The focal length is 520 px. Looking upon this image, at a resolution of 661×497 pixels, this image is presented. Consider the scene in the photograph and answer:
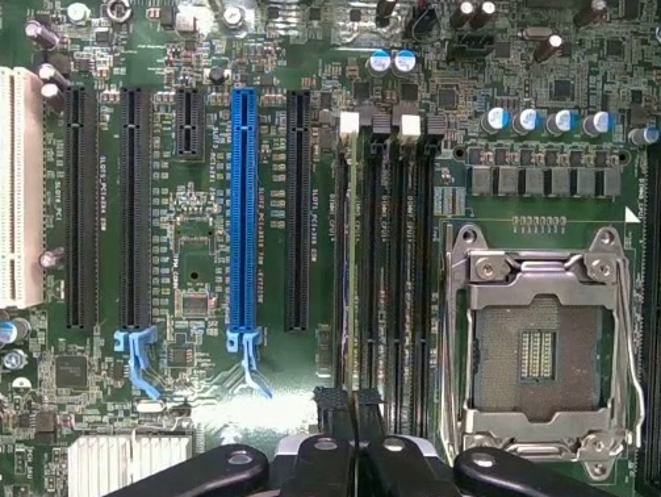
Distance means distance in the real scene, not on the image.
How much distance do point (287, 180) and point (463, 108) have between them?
7.5cm

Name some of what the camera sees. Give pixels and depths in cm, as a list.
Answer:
- motherboard (197, 186): 20.0 cm
- open processor socket (538, 342): 20.5 cm

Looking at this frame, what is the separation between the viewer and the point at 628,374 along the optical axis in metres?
0.208

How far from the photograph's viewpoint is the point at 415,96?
0.202m

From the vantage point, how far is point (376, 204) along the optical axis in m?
0.201

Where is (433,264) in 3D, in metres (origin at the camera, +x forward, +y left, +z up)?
(0.204, -0.040, -0.006)

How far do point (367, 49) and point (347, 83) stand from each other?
0.051ft

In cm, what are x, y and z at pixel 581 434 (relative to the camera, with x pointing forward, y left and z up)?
(20.6, -10.0, -7.4)

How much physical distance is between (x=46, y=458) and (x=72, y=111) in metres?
0.134

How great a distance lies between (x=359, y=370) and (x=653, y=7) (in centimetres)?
18.7

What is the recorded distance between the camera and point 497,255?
202mm

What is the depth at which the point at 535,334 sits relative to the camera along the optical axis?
0.205 m

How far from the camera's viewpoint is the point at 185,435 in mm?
202

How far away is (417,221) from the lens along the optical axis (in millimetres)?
202

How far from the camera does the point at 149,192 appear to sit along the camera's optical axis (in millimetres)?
198
